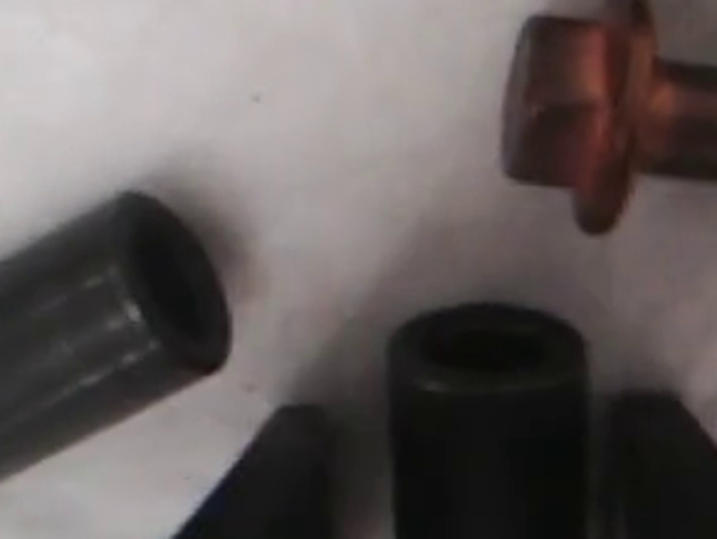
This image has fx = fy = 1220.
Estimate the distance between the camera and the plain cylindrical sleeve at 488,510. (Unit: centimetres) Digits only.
10.7
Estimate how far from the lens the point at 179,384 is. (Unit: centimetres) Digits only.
11.1
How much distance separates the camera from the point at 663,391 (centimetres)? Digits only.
12.0
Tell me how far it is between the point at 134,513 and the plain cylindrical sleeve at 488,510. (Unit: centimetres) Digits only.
4.3
